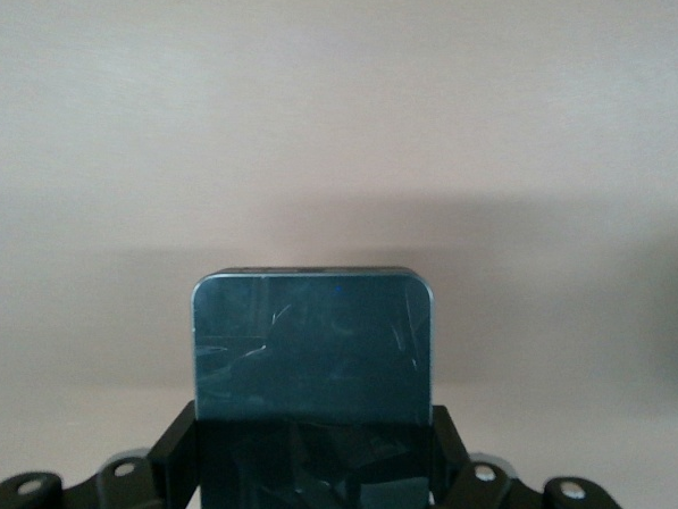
Prompt: The black phone at (311, 339) is how far from the camera (mm)?
Response: 138

